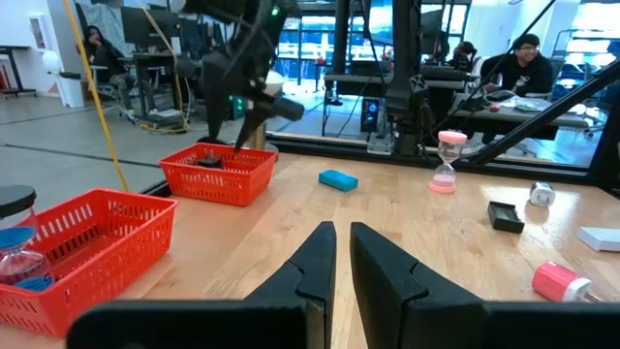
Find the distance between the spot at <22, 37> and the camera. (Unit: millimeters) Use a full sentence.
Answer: Looking through the camera, the spot at <22, 37> is about 4526 millimeters away.
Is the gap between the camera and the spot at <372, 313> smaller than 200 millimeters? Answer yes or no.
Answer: Yes.
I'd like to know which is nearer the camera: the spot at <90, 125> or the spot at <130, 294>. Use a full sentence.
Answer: Of the spot at <90, 125> and the spot at <130, 294>, the shallower in depth is the spot at <130, 294>.
